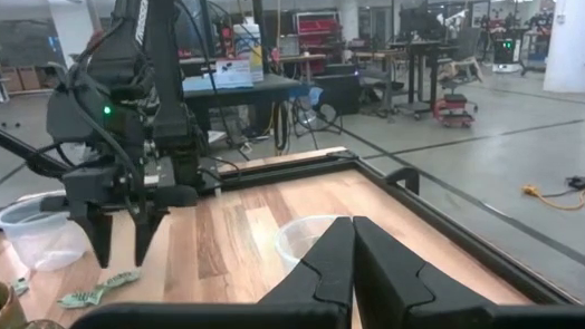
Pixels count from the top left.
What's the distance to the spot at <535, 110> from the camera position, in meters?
I'd estimate 4.476 meters.

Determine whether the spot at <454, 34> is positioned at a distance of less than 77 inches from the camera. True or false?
False

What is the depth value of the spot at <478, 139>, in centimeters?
Maybe 367.9 centimeters.

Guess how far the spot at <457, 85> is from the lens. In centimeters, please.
Its depth is about 481.6 centimeters.

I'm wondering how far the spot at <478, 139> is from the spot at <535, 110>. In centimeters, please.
approx 150.5 centimeters

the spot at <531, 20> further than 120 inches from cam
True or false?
True

